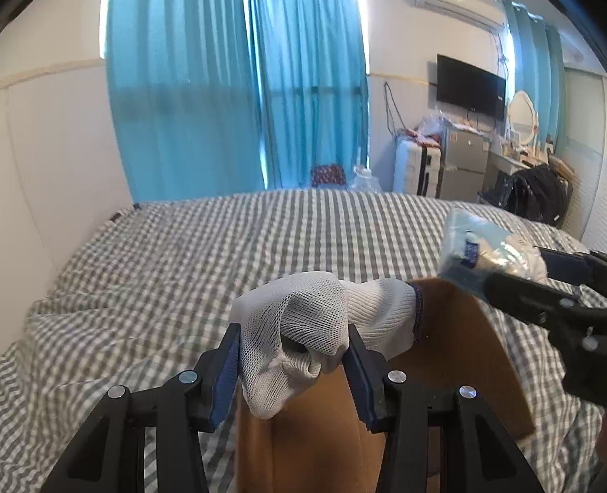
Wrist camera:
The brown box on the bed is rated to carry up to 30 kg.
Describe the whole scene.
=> In a bedroom with blue curtains, a gripper holds a pale textured fabric item over a brown box on a bed with a checked cover. Another gripper at the right holds a clear plastic packet. A wall-mounted screen, a small fridge and a mirror are in the background.
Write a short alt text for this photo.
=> A black and blue gripper holds a pale knitted fabric item above a brown box on a checked bed.
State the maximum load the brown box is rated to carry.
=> 30 kg
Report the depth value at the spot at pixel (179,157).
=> 91.7cm.
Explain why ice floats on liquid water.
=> Ice floats because it is less dense than liquid water.
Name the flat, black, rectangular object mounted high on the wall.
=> A television
